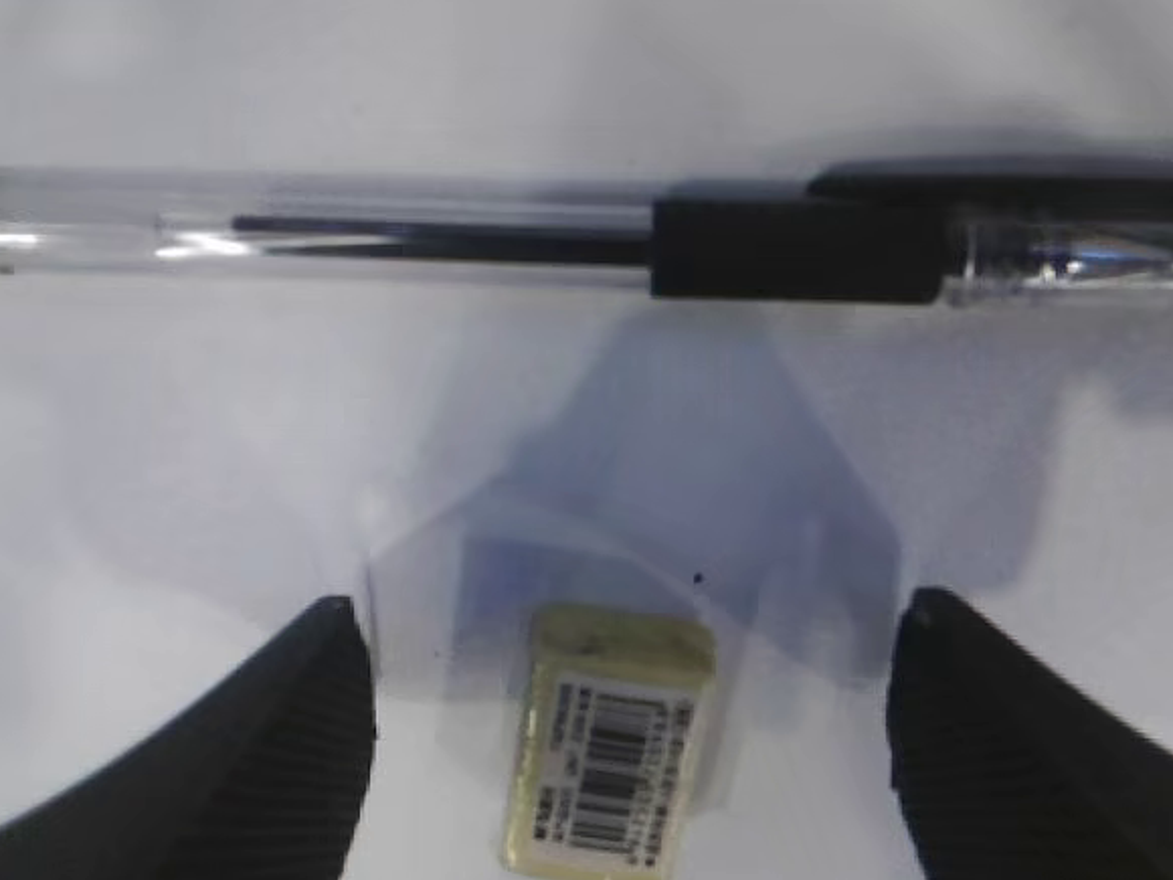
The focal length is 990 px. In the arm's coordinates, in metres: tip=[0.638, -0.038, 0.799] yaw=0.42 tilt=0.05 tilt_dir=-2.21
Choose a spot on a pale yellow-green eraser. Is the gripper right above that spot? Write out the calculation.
Pale yellow-green eraser: pixel (613, 723)
Where the gripper would land: (623, 620)
Error right in the picture ≈ -0.001 m
Error up in the picture ≈ -0.007 m
Picture right, in the arm's axes = (cos(yaw), sin(yaw)) = (cos(0.42), sin(0.42)) = (0.913, 0.408)
Picture up, in the arm's axes = (-sin(yaw), cos(yaw)) = (-0.408, 0.913)
Move = error right * picture right + error up * picture up = -0.001 * (0.913, 0.408) + (-0.007) * (-0.408, 0.913) = (0.002, -0.007) m
Target = tip + move = (0.638, -0.038) + (0.002, -0.007) = (0.640, -0.045) m
Distance to move = sqrt(0.002^2 + (-0.007)^2) = 0.007 m
Lined up (within 0.02 m)? 0.007 < 0.02, so yes
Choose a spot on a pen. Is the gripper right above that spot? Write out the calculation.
Pen: pixel (892, 239)
Where the gripper would land: (623, 620)
Error right in the picture ≈ 0.027 m
Error up in the picture ≈ 0.048 m
Picture right, in the arm's axes = (cos(yaw), sin(yaw)) = (cos(0.42), sin(0.42)) = (0.913, 0.408)
Picture up, in the arm's axes = (-sin(yaw), cos(yaw)) = (-0.408, 0.913)
Move = error right * picture right + error up * picture up = 0.027 * (0.913, 0.408) + 0.048 * (-0.408, 0.913) = (0.005, 0.055) m
Target = tip + move = (0.638, -0.038) + (0.005, 0.055) = (0.643, 0.017) m
Distance to move = sqrt(0.005^2 + 0.055^2) = 0.055 m
Lined up (within 0.02 m)? 0.055 >= 0.02, so no
